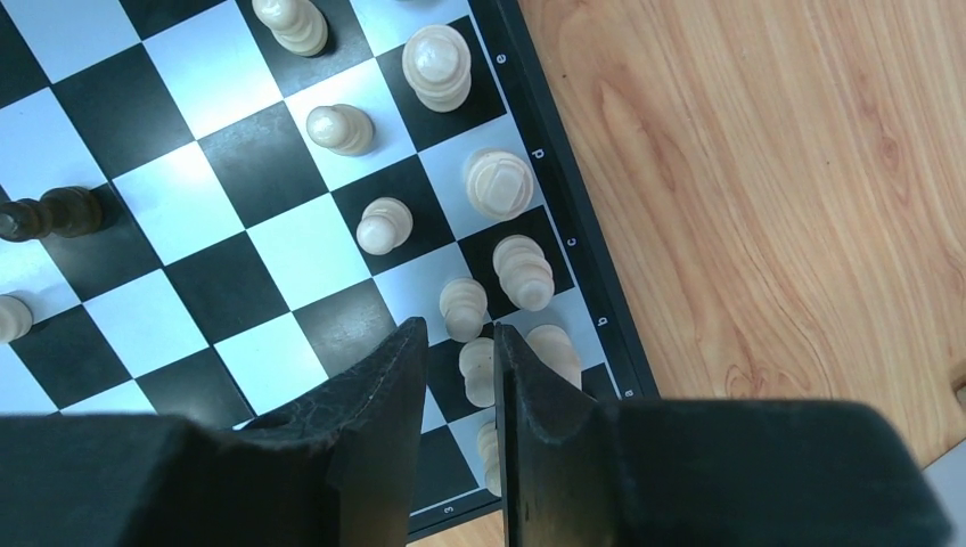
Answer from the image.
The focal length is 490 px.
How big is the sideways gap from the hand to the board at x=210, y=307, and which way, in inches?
left: 3.5
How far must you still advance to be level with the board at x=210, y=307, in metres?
0.017
